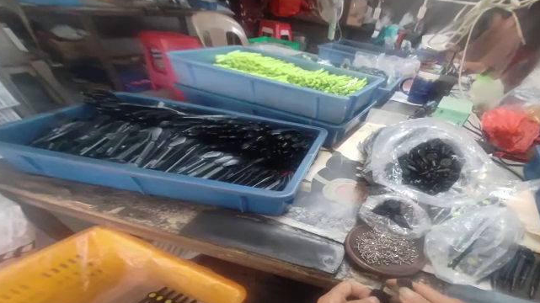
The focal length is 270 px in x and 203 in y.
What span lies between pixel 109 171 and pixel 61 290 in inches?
14.84

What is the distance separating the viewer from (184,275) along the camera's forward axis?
1.519 ft

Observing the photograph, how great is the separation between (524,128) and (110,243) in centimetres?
116.4

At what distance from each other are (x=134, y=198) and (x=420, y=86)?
40.79 inches

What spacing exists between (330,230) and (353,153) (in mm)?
311

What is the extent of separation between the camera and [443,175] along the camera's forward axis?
44.3cm

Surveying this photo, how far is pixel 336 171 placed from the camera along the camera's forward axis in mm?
540

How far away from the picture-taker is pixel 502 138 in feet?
2.463

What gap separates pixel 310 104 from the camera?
0.595 m

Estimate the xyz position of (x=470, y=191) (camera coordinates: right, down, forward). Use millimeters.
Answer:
(323, 74, 371)

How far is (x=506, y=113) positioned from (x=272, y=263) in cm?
97.3

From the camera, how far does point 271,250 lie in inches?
12.63

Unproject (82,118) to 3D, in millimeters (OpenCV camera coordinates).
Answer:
(-299, -59, 571)

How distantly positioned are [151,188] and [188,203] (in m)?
0.053

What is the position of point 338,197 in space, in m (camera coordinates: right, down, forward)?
(0.117, 0.102, 0.456)

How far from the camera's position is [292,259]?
0.305 metres

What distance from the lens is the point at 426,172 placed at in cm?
45.0

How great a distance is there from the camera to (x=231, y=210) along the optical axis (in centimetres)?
41.7
